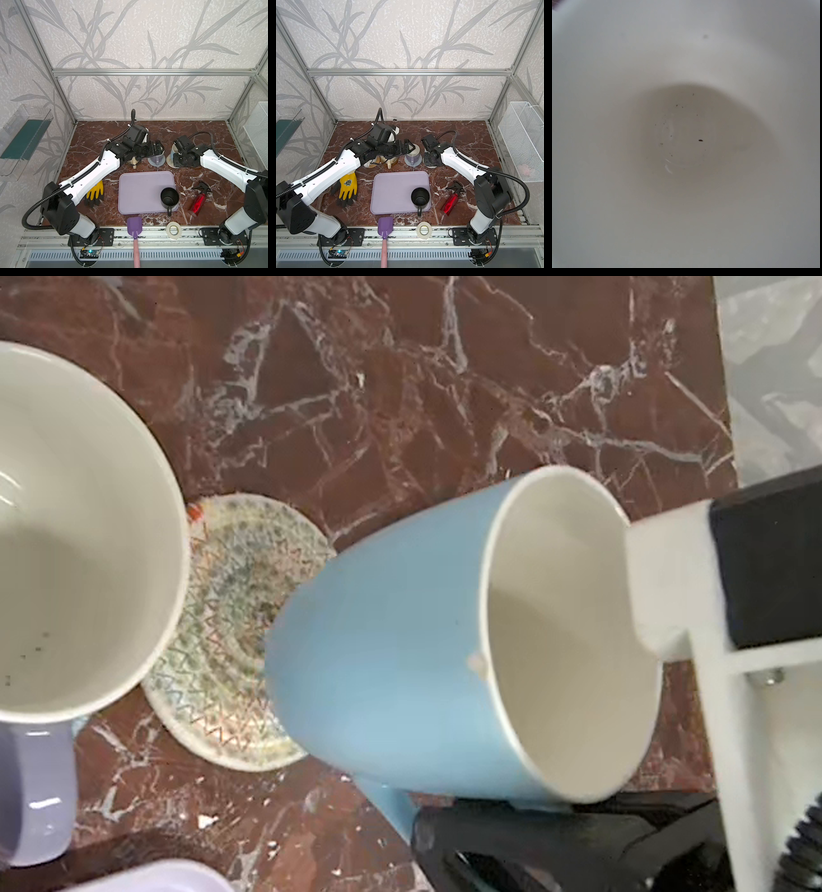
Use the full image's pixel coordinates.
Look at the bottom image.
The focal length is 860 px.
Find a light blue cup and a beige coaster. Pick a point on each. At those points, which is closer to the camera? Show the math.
Light blue cup: at (392, 651), depth ≈ 22.6 cm
Beige coaster: at (240, 600), depth ≈ 34.8 cm
Depths: 22.6 < 34.8
Closer to the camera: light blue cup
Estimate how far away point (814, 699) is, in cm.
17.8
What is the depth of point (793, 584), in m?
0.169
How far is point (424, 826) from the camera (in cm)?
26.2
